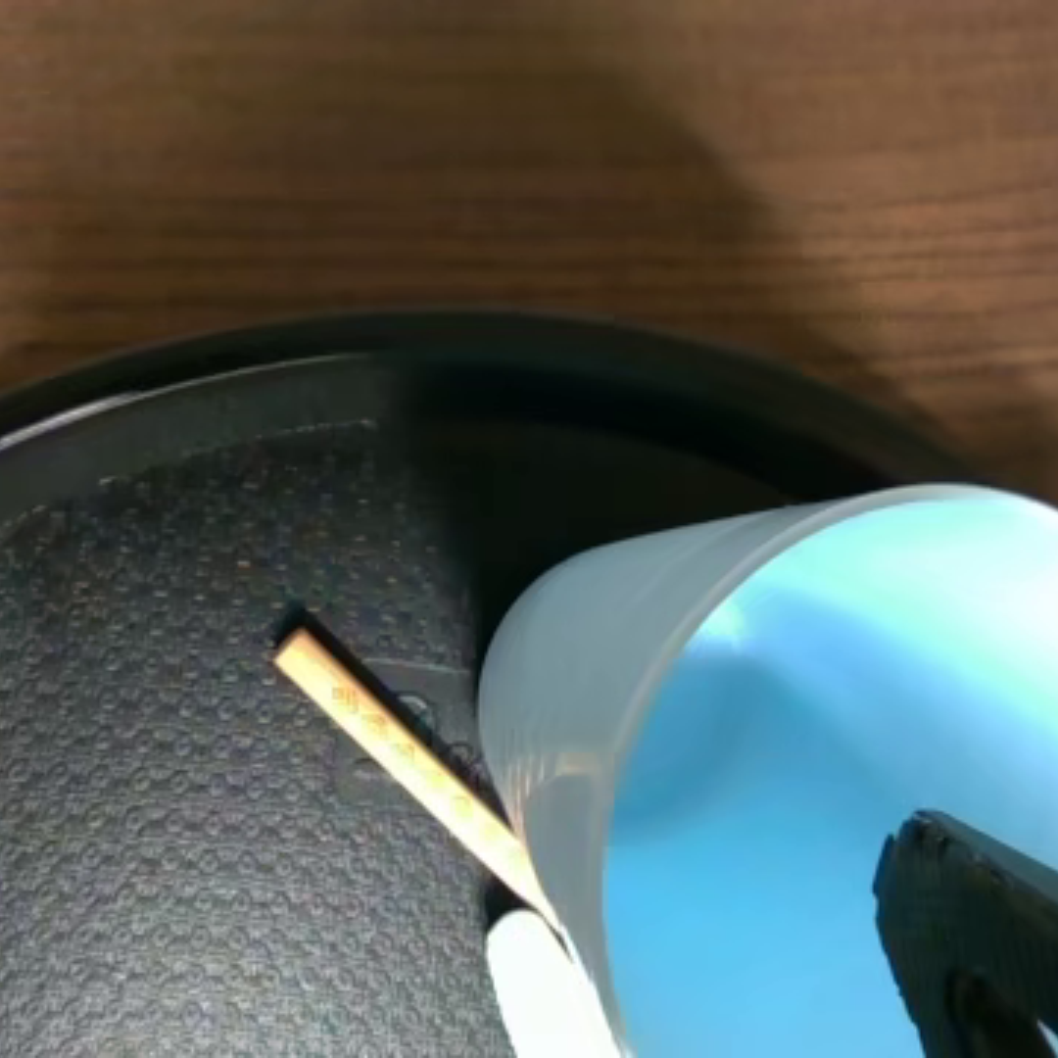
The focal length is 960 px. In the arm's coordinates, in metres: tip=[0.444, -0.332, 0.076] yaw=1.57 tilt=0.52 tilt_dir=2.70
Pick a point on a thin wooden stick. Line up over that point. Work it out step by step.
Thin wooden stick: at (312, 665)
Going straight down, the gripper lands at: (328, 727)
Error right in the picture ≈ -0.003 m
Error up in the picture ≈ 0.011 m
Picture right, in the arm's axes = (cos(yaw), sin(yaw)) = (cos(1.57), sin(1.57)) = (0.001, 1.000)
Picture up, in the arm's axes = (-sin(yaw), cos(yaw)) = (-1.000, 0.001)
Move = error right × picture right + error up × picture up = -0.003 × (0.001, 1.000) + 0.011 × (-1.000, 0.001) = (-0.011, -0.003) m
Goal = tip + move = (0.444, -0.332) + (-0.011, -0.003) = (0.433, -0.335) m
Length of the move = √((-0.011)² + (-0.003)²) = 0.011 m
Already lined up (within 0.02 m)? 0.011 < 0.02, so yes
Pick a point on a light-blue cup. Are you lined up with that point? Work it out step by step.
Light-blue cup: at (789, 674)
Going straight down, the gripper lands at: (328, 727)
Error right in the picture ≈ 0.075 m
Error up in the picture ≈ 0.010 m
Picture right, in the arm's axes = (cos(yaw), sin(yaw)) = (cos(1.57), sin(1.57)) = (0.001, 1.000)
Picture up, in the arm's axes = (-sin(yaw), cos(yaw)) = (-1.000, 0.001)
Move = error right × picture right + error up × picture up = 0.075 × (0.001, 1.000) + 0.010 × (-1.000, 0.001) = (-0.010, 0.075) m
Goal = tip + move = (0.444, -0.332) + (-0.010, 0.075) = (0.434, -0.257) m
Length of the move = √((-0.010)² + 0.075²) = 0.076 m
Lined up (within 0.02 m)? 0.076 ≥ 0.02, so no
